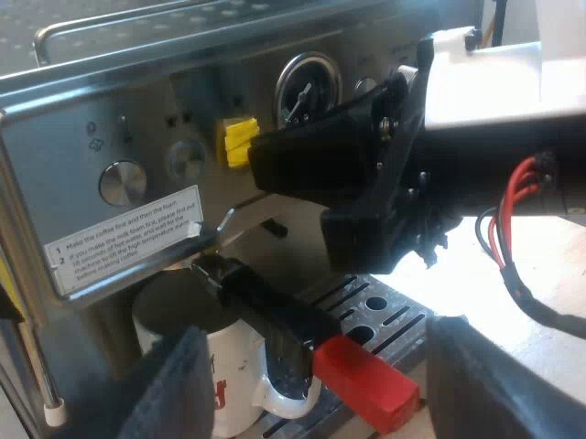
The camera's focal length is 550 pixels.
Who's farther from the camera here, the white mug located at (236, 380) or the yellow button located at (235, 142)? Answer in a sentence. I think the white mug.
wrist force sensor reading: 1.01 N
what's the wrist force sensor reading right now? the wrist force sensor reads 1.01 N.
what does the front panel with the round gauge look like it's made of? brushed metal, like stainless steel
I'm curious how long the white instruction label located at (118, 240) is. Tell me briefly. Maybe 3 inches.
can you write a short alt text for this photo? a white mug sits under a coffee machine with a black robot gripper reaching in from the right.
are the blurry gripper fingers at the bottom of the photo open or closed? open
